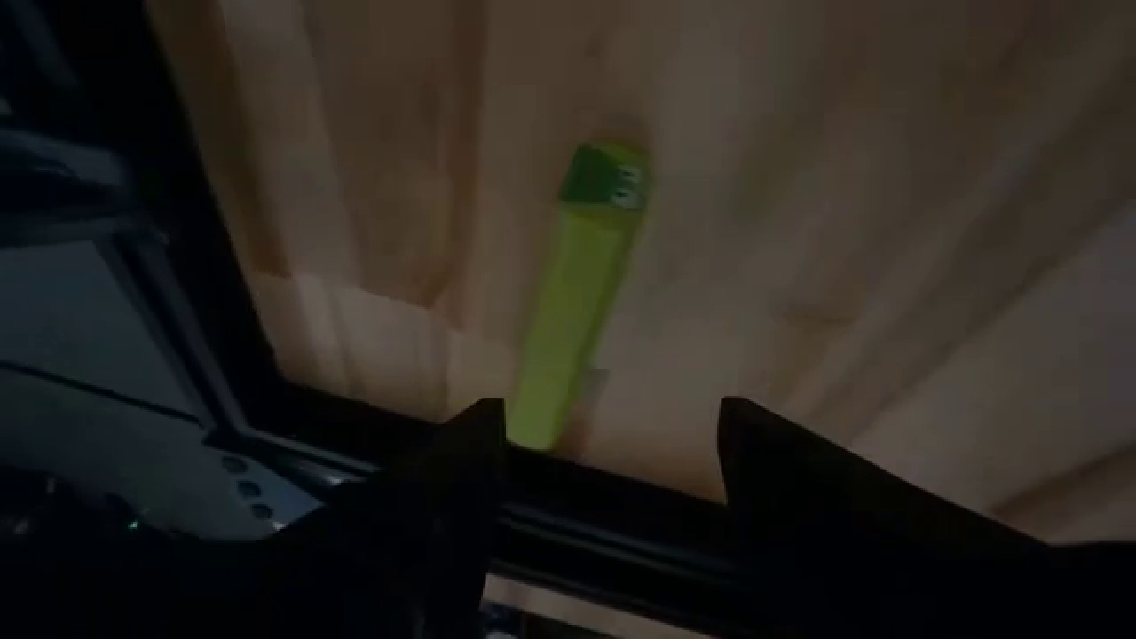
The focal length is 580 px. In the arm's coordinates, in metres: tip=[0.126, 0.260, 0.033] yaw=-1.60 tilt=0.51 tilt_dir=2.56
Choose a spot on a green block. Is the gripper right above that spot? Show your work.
Green block: pixel (584, 286)
Going straight down, the gripper lands at: (656, 312)
Gap right in the picture ≈ -0.011 m
Gap up in the picture ≈ 0.022 m
Picture right, in the arm's axes = (cos(yaw), sin(yaw)) = (cos(-1.60), sin(-1.60)) = (-0.029, -1.000)
Picture up, in the arm's axes = (-sin(yaw), cos(yaw)) = (1.000, -0.029)
Move = gap right * picture right + gap up * picture up = -0.011 * (-0.029, -1.000) + 0.022 * (1.000, -0.029) = (0.022, 0.010) m
Target = tip + move = (0.126, 0.260) + (0.022, 0.010) = (0.148, 0.270) m
Length of the move = sqrt(0.022^2 + 0.010^2) = 0.024 m
Lined up (within 0.02 m)? 0.024 >= 0.02, so no
